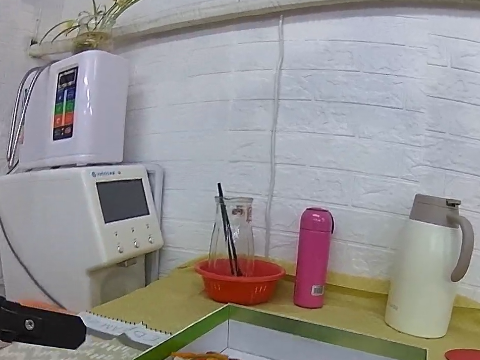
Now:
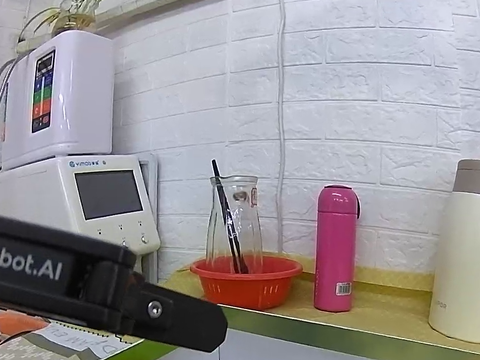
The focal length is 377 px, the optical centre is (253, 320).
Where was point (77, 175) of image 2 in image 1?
[98, 184]
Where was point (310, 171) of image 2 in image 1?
[295, 191]
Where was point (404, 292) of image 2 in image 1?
[366, 294]
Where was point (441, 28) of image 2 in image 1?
[416, 76]
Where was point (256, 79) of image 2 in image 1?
[254, 108]
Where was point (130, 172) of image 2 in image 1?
[139, 180]
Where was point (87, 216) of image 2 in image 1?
[106, 220]
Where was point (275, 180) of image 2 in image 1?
[265, 196]
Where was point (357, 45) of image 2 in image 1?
[342, 87]
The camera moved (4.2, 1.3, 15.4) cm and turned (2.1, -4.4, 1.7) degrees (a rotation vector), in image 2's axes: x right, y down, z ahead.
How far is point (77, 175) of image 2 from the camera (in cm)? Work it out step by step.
Match in image 1: (98, 184)
Lens distortion: too large to triangulate
Estimated depth ≈ 61.5 cm
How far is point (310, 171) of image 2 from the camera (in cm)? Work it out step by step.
Match in image 1: (295, 191)
Lens distortion: too large to triangulate
Estimated depth ≈ 63.8 cm
